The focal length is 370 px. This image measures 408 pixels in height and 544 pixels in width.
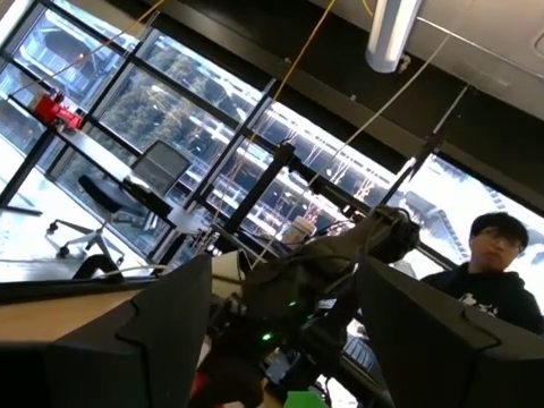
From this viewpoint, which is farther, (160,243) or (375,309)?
(160,243)

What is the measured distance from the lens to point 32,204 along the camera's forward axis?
3084 millimetres

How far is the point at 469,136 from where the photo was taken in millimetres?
3244

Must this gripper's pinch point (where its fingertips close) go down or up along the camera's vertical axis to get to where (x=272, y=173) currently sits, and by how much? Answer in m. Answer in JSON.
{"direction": "up", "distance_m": 0.131}

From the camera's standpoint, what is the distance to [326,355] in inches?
27.94

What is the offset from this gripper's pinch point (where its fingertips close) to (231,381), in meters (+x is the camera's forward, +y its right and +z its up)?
(0.308, -0.050, -0.184)

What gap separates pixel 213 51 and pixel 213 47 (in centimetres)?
5.1

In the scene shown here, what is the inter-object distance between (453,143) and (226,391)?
333.5 centimetres

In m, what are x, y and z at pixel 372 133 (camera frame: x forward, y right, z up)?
(3.380, 0.897, 0.640)

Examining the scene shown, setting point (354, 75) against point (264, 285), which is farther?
point (354, 75)

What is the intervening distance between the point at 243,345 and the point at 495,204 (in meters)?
3.544

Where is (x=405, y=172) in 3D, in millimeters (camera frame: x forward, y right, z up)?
(3390, 1193, 281)

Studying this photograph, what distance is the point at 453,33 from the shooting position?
2927mm

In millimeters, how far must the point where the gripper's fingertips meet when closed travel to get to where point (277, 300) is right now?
325

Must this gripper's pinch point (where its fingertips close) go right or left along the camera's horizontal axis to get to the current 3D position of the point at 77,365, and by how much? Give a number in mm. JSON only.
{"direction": "left", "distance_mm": 25}

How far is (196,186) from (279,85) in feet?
4.212

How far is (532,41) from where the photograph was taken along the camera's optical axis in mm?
2600

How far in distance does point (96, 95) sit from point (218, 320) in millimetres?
4144

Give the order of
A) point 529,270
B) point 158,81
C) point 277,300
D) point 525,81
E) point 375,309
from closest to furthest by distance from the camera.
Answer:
1. point 375,309
2. point 277,300
3. point 525,81
4. point 529,270
5. point 158,81

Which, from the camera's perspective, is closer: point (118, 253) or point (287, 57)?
point (118, 253)

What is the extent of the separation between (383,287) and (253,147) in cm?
358.4

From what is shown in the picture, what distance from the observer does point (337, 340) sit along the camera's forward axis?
27.92 inches

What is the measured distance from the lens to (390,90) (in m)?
3.365

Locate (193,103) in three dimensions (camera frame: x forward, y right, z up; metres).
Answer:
(3.767, -0.823, 1.040)

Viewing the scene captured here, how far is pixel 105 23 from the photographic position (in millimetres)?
4004

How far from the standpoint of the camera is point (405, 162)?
3429mm

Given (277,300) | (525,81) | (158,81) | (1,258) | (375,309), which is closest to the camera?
(375,309)
